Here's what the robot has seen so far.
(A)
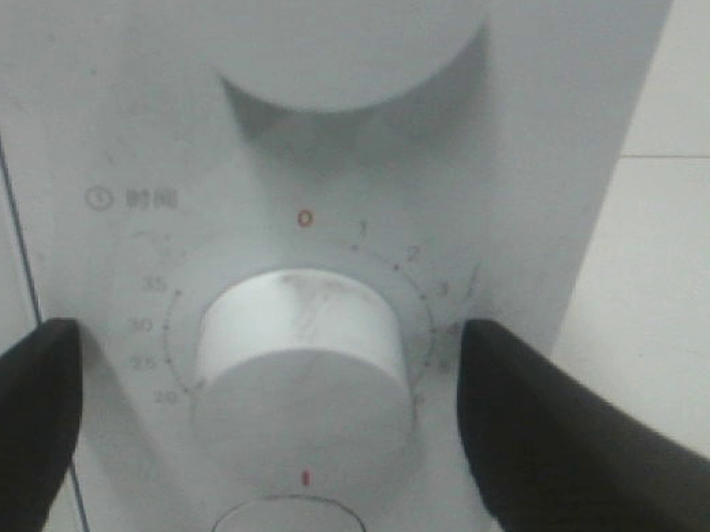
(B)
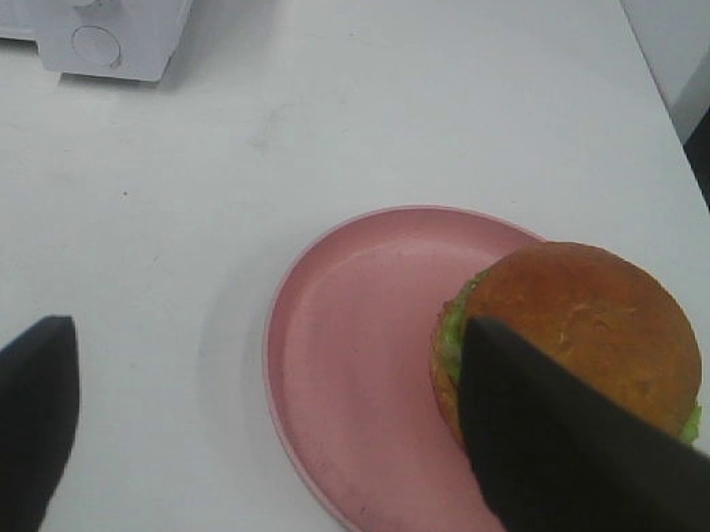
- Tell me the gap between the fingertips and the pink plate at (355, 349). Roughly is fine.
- 28 cm.
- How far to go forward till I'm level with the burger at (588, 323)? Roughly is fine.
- 15 cm.
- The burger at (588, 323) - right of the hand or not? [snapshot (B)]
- Yep.
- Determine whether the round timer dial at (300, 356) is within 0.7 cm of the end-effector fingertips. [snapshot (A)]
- Nope.
